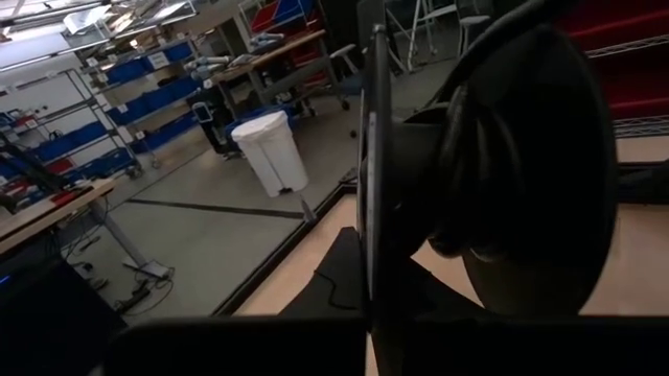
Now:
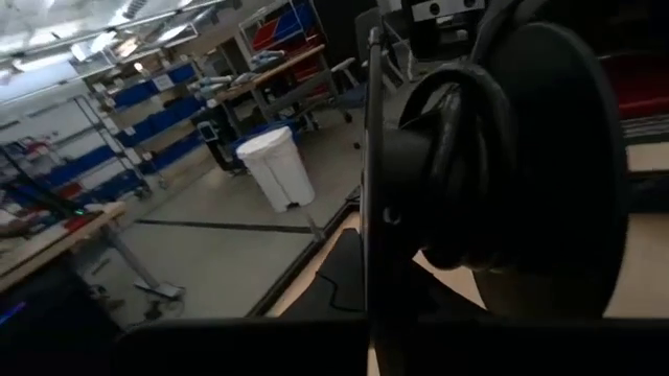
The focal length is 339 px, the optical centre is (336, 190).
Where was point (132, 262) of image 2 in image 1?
[121, 240]
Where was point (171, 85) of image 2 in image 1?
[167, 63]
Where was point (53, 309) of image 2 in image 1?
[39, 283]
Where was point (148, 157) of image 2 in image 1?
[141, 136]
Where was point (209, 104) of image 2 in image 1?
[205, 85]
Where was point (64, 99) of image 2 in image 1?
[54, 72]
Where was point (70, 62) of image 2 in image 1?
[62, 33]
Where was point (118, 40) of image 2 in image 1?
[113, 14]
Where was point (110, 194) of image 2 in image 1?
[101, 172]
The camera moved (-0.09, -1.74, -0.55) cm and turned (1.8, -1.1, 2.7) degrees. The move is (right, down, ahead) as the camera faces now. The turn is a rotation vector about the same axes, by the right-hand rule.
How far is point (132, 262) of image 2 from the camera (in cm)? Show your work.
Same point in image 1: (121, 240)
Lens distortion: small
With the camera's turn undone = (121, 240) rotated by (-1.8, 1.1, -2.7) degrees = (132, 260)
Parallax in y = 260 - 262 = -2 px, too small to triangulate
Estimated depth ≈ 244.8 cm
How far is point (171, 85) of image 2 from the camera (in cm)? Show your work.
Same point in image 1: (167, 63)
Lens distortion: small
With the camera's turn undone = (167, 63) rotated by (-1.8, 1.1, -2.7) degrees = (171, 84)
Parallax in y = 84 - 85 = -1 px, too small to triangulate
Estimated depth ≈ 517.6 cm
